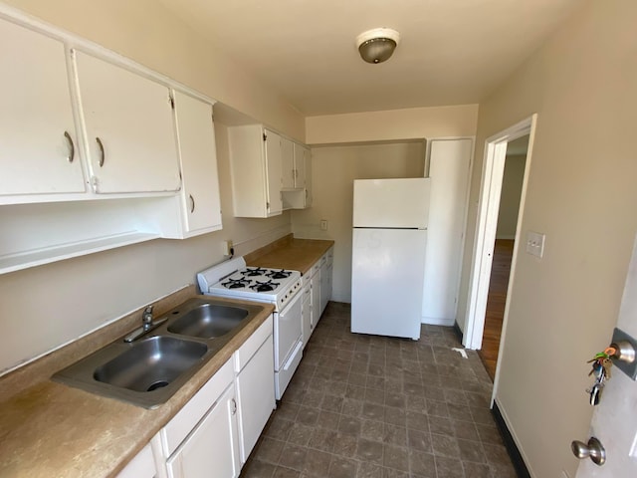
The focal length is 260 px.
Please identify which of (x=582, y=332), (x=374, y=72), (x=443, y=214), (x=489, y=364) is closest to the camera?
(x=582, y=332)

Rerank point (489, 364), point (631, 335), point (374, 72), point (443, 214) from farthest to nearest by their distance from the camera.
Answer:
point (443, 214) > point (489, 364) > point (374, 72) > point (631, 335)

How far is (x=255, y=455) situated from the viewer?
161cm

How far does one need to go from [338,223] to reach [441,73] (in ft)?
6.56

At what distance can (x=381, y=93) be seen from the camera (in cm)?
236

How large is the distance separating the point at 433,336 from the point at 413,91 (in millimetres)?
2494

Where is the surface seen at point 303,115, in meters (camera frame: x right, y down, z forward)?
(-0.18, -1.42, 3.02)

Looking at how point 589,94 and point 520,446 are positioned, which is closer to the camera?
point 589,94

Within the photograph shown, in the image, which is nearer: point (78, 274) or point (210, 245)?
point (78, 274)

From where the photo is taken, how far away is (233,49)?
163 centimetres

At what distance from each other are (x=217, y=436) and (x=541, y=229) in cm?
196

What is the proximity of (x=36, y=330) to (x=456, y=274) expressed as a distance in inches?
130

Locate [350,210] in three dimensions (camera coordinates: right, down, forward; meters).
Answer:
(0.43, -0.37, 3.49)

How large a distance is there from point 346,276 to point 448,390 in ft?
5.99

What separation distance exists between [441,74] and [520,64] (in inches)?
19.2

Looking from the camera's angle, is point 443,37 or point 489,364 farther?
point 489,364

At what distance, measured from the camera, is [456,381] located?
7.32ft

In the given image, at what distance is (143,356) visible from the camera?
1.31 meters

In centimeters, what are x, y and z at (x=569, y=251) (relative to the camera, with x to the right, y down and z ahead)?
(116, 6, 122)

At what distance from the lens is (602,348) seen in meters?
1.01

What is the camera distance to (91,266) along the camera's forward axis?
1.21 meters

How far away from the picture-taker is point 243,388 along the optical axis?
1.41 meters

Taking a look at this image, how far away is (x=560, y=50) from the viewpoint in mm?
1376
